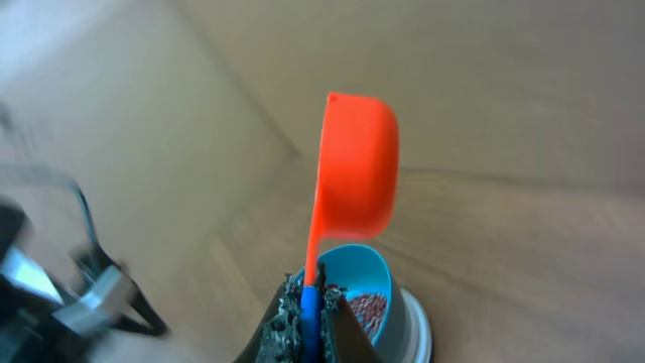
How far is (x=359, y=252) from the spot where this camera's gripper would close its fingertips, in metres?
0.280

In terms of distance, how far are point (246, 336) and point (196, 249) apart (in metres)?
0.559

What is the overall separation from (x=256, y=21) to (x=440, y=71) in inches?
15.22

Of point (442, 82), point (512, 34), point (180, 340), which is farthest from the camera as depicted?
point (180, 340)

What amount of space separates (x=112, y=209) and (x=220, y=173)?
30.4 centimetres

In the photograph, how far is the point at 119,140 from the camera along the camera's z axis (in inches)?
33.59

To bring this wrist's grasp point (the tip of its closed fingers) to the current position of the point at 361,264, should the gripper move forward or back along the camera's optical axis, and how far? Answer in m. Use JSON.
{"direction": "forward", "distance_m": 0.282}

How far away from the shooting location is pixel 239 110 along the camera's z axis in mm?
990

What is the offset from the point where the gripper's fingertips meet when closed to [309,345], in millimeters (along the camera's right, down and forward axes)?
(-2, -1, -29)

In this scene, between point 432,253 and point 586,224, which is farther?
point 432,253

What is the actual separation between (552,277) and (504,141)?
16.3cm

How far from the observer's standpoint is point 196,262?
949mm

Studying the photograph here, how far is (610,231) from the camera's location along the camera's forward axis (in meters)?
0.319

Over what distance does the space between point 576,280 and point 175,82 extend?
3.064ft

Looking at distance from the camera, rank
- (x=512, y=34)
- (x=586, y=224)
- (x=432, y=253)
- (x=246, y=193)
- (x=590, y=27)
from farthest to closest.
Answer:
1. (x=246, y=193)
2. (x=432, y=253)
3. (x=586, y=224)
4. (x=512, y=34)
5. (x=590, y=27)

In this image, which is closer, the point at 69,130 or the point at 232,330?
the point at 232,330

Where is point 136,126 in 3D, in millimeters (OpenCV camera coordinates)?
(-488, -142, 866)

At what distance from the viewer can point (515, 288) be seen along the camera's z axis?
0.334 meters

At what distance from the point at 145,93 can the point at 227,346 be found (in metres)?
0.667

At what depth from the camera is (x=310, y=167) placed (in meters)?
0.944

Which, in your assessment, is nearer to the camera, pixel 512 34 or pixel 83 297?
pixel 83 297

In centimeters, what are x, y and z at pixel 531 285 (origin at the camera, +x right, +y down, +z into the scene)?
(21.3, 10.7, 32.6)

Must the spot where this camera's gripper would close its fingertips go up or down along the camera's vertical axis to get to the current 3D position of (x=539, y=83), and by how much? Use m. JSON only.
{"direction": "up", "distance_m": 0.129}

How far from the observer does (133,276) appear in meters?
0.962

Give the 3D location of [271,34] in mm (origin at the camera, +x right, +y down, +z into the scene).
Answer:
(-90, -271, 610)

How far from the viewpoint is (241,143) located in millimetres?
1024

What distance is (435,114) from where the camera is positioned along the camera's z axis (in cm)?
44.9
